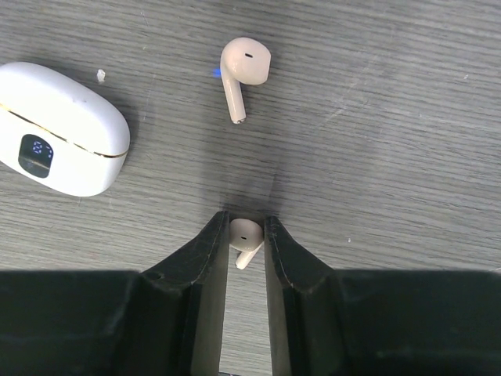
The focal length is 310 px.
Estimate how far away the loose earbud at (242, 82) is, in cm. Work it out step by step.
Actual span ≈ 3.2 cm
Endpoints: (237, 123), (248, 38)
Span in pixels = √((248 − 237)² + (123 − 38)²) = 86 px
Distance from the camera = focal length × actual span ÷ span in pixels = 310 × 3.2 ÷ 86 = 11.5 cm
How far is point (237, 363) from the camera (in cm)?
20.9
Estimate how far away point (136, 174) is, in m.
0.143
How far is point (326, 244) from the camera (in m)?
0.154
